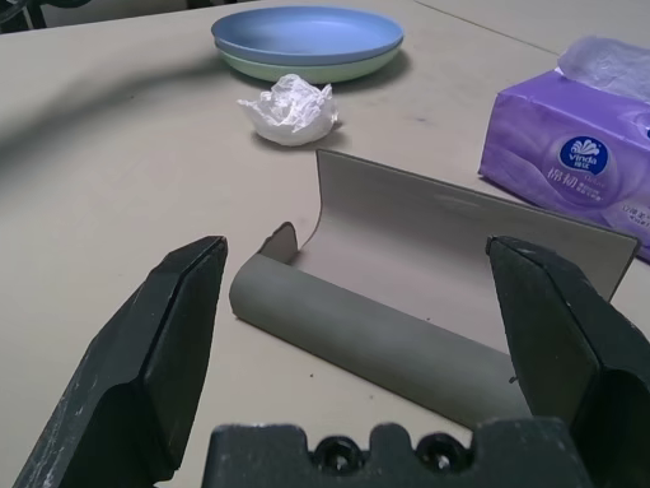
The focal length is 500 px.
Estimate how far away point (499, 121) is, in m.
0.31
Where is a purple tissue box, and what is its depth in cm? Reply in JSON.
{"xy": [607, 159], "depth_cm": 27.2}
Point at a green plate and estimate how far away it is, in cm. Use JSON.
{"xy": [327, 74], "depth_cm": 43.6}
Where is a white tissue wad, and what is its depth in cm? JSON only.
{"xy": [295, 115], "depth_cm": 35.6}
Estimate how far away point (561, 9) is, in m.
0.71
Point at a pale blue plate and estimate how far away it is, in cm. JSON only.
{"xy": [313, 36], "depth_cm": 56.2}
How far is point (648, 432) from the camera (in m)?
0.07
